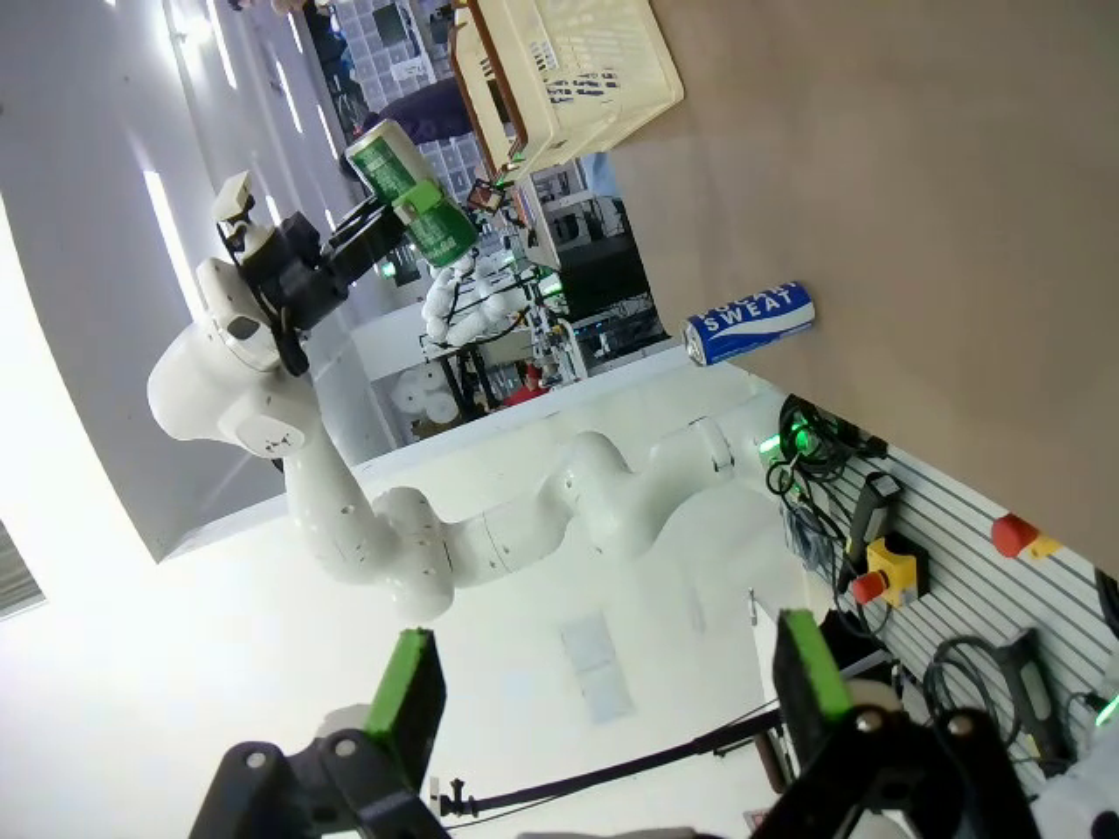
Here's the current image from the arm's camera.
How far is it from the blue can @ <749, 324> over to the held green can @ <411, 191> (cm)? 34.2 centimetres
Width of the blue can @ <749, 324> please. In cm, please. 5.3 centimetres
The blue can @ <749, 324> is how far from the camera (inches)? 23.6 inches
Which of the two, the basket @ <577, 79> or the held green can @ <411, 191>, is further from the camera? The basket
